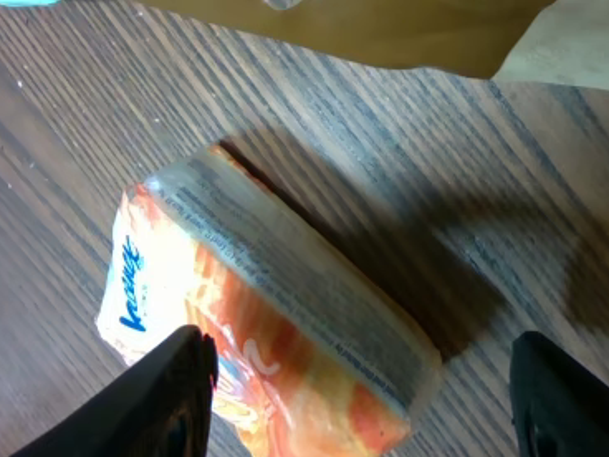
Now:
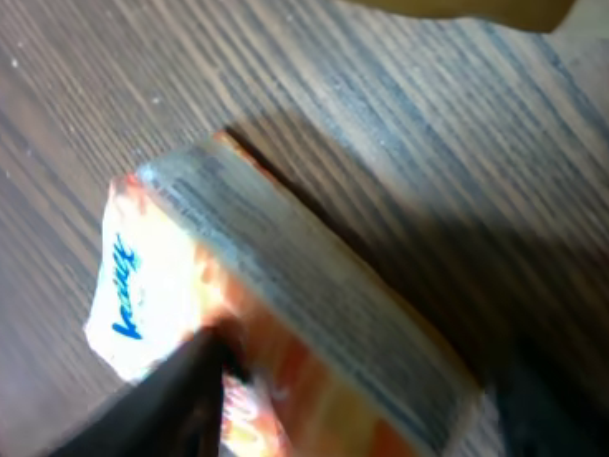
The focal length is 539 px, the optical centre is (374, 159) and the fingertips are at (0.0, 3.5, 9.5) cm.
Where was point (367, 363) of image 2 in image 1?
[345, 338]
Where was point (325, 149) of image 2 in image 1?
[309, 163]
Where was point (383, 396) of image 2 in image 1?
[359, 364]
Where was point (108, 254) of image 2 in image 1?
[118, 254]
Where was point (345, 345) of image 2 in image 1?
[326, 324]
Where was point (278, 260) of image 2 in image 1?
[269, 255]
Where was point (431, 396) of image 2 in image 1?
[399, 363]
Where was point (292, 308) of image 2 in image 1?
[281, 295]
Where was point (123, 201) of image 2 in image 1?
[133, 208]
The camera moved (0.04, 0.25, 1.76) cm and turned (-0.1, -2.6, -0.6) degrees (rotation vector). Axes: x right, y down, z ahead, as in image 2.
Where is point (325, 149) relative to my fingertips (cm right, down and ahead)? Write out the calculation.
Match in image 1: (309, 163)
Lens distortion: small
Corrected for the turn = (309, 163) rotated by (0.1, 2.6, 0.6) degrees = (334, 161)
Parallax in y = 161 − 149 = 12 px
Pixels from centre = 161 − 159 = 2 px
Depth = (focal length × move down − pixels from centre × move ahead) / parallax = (539 × 0.25 − 2 × 1.76) / 12 = (134.75 − 3.52) / 12 = 131.23 / 12 = 10.9 cm
Right of the camera = (x − centre x) × depth / focal length = (325 − 374) × 10.9 / 539 = -1.0 cm
Down from the camera = (y − centre y) × depth / focal length = (149 − 159) × 10.9 / 539 = -0.2 cm
From the fingertips = (right, down, depth) − fingertips = (-1.0, -0.2, 10.9) − (0.0, 3.5, 9.5) = (-1.0, -3.7, 1.4) cm
Would the fingertips close on that exact spot? no
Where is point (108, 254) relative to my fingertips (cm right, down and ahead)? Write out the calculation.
Match in image 1: (118, 254)
Lens distortion: small
Corrected for the turn = (118, 254) rotated by (0.1, 2.6, 0.6) degrees = (146, 249)
Parallax in x = 146 − 108 = 38 px
Pixels from centre = 146 − 374 = -228 px
Depth = (focal length × move right − pixels from centre × move ahead) / parallax = (539 × 0.04 − (-228) × 1.76) / 38 = (21.56 − (-401.28)) / 38 = 422.84 / 38 = 11.1 cm
Right of the camera = (x − centre x) × depth / focal length = (108 − 374) × 11.1 / 539 = -5.5 cm
Down from the camera = (y − centre y) × depth / focal length = (254 − 159) × 11.1 / 539 = 2.0 cm
From the fingertips = (right, down, depth) − fingertips = (-5.5, 2.0, 11.1) − (0.0, 3.5, 9.5) = (-5.5, -1.5, 1.6) cm
Would the fingertips close on that exact spot? no
